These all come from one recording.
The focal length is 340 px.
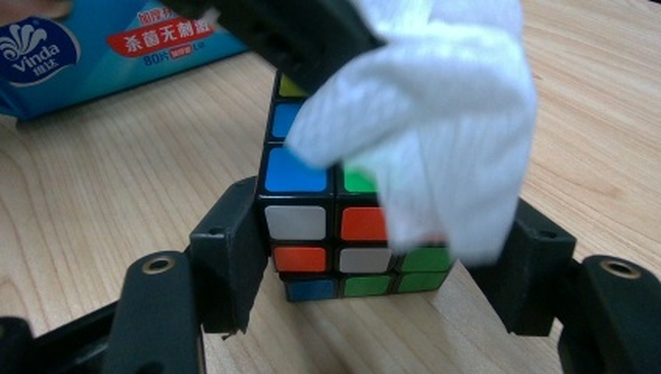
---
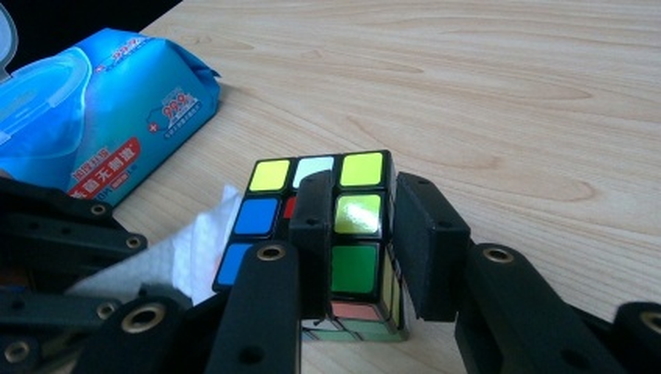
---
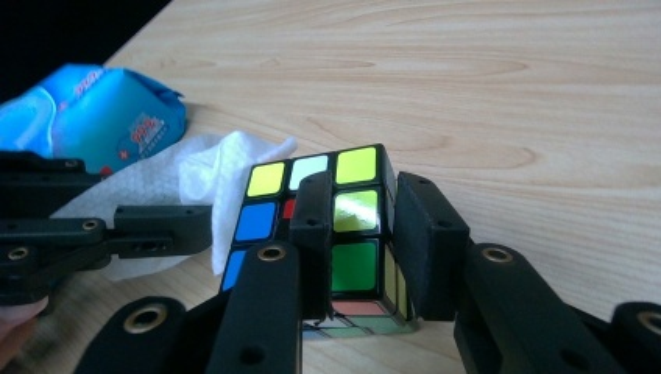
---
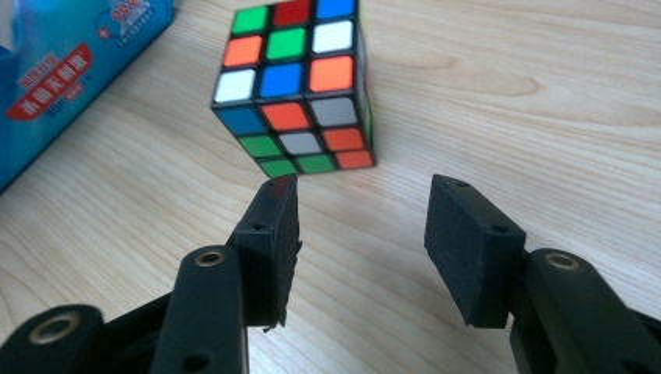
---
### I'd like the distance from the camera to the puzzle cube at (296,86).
~12.3 centimetres

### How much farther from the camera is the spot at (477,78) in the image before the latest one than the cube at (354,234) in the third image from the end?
11.0 centimetres

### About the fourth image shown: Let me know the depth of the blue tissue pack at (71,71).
~21.4 centimetres

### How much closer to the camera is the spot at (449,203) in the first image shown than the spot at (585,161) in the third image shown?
8.0 centimetres

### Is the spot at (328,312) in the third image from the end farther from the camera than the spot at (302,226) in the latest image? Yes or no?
no

